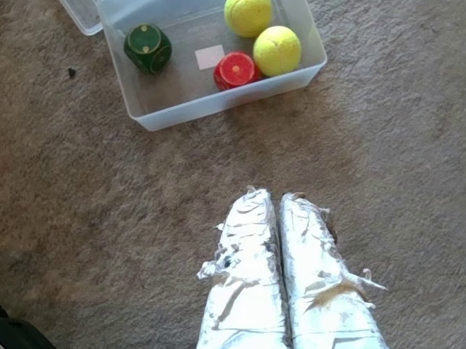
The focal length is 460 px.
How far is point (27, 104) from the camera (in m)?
0.654
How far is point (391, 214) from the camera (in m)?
0.640
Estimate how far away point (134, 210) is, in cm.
63.6
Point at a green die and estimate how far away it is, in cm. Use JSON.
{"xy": [148, 47], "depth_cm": 60.6}
